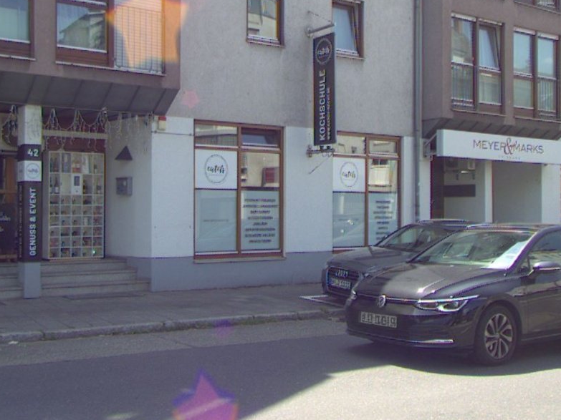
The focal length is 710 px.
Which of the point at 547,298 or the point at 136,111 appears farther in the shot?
the point at 136,111

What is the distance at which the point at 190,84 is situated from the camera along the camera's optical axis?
1331 cm

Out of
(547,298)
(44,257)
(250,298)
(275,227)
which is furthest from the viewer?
(275,227)

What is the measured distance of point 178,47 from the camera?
43.2 ft

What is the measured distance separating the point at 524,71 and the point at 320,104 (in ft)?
23.0

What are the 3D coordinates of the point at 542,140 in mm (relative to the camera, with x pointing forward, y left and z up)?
(19376, -6801, 1764)

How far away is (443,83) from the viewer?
1688 cm

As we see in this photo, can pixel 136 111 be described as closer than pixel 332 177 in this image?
Yes

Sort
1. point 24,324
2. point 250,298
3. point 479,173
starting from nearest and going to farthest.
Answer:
point 24,324, point 250,298, point 479,173

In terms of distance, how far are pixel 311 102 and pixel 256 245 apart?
3.07 metres

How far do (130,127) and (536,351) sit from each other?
8.04m

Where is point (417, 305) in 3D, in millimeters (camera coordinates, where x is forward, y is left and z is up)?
(7754, -1438, -989)

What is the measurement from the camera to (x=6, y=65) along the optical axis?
1058 centimetres

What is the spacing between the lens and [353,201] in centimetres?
1614

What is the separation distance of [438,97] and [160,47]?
7.29m

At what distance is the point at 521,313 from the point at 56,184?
856cm

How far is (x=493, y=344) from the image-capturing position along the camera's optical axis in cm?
771

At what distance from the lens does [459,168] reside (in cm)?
1919

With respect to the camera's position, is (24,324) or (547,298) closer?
(547,298)

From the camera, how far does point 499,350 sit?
25.6 ft

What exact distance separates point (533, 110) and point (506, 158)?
199cm

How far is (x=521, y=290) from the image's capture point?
7.90m

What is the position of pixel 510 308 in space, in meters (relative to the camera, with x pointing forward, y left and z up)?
(7.77, -2.40, -1.00)
